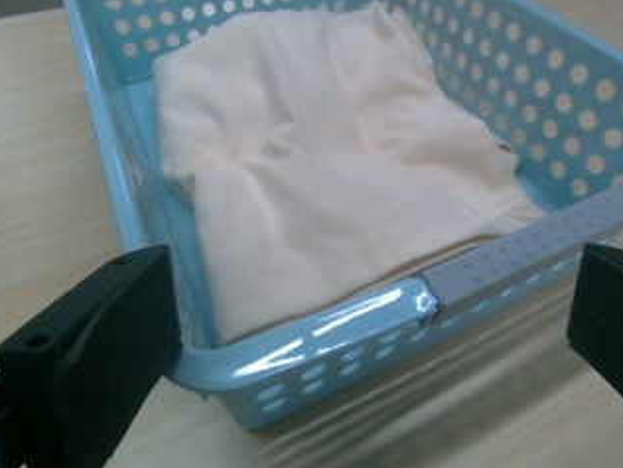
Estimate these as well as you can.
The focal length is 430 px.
Looking through the camera, the cloth at 326,162 is about two hundred sixteen millimetres away.
The nearer to the camera, of the spot at pixel 30,168 and the spot at pixel 568,358, is the spot at pixel 568,358.
In this image, the depth of the spot at pixel 586,407 is roughly one hundred sixty-seven millimetres.
From the lens, the spot at pixel 107,283 is about seventy-four millimetres away.
The spot at pixel 330,190 lies at roughly one hundred ninety-six millimetres from the camera.
Of the spot at pixel 46,115 and the spot at pixel 105,275, the camera is closer to the spot at pixel 105,275.
